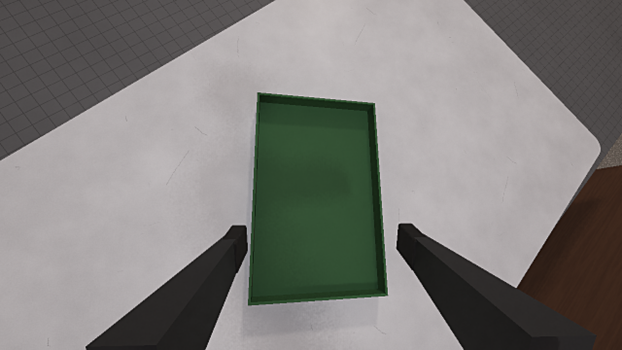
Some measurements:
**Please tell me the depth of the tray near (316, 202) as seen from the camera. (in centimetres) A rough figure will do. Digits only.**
22

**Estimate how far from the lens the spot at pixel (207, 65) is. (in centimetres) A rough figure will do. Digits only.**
23

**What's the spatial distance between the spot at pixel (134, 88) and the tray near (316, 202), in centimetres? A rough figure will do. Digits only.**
20

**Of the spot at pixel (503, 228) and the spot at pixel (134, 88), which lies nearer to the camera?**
spot at pixel (134, 88)

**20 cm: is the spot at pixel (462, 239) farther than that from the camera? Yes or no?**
Yes

